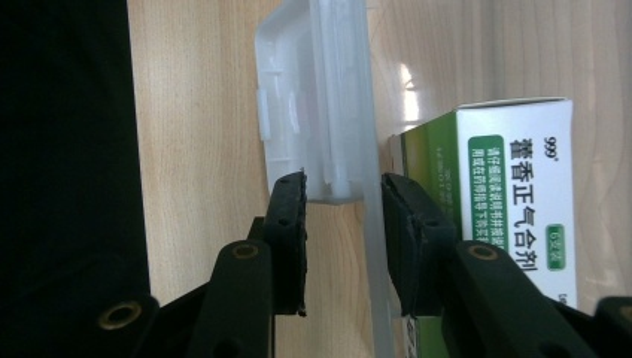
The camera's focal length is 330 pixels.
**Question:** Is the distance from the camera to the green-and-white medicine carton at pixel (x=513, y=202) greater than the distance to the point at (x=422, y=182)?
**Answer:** no

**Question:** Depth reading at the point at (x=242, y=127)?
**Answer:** 18.0 cm

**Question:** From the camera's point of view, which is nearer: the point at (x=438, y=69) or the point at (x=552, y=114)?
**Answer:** the point at (x=552, y=114)

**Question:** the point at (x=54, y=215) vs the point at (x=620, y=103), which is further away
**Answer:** the point at (x=54, y=215)

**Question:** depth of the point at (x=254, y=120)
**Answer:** 18.0 cm

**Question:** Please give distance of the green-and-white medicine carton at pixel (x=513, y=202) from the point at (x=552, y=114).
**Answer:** 2.4 cm

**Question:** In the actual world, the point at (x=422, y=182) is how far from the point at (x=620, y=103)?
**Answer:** 14.8 cm

